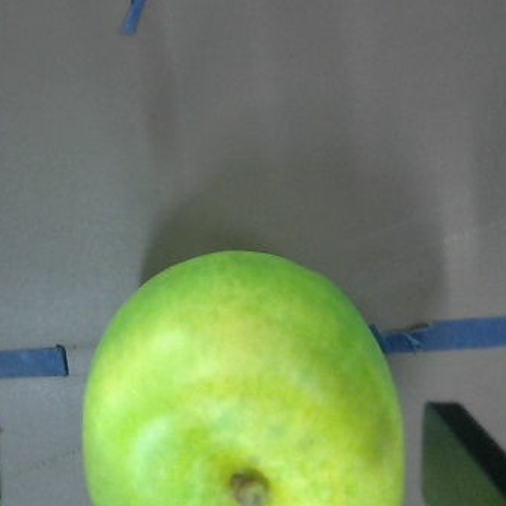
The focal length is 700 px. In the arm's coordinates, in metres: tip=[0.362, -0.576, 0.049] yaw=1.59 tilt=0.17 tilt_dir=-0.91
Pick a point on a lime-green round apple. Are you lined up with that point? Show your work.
Lime-green round apple: pixel (243, 410)
Spot straight below the gripper: (205, 422)
Error right in the image ~ 0.008 m
Error up in the image ~ 0.009 m
Image right, in the arm's axes = (cos(yaw), sin(yaw)) = (cos(1.59), sin(1.59)) = (-0.019, 1.000)
Image up, in the arm's axes = (-sin(yaw), cos(yaw)) = (-1.000, -0.019)
Move = error right * image right + error up * image up = 0.008 * (-0.019, 1.000) + 0.009 * (-1.000, -0.019) = (-0.009, 0.008) m
Goal = tip + move = (0.362, -0.576) + (-0.009, 0.008) = (0.353, -0.568) m
Distance to move = sqrt((-0.009)**2 + 0.008**2) = 0.012 m
Lined up (within 0.02 m)? 0.012 < 0.02, so yes
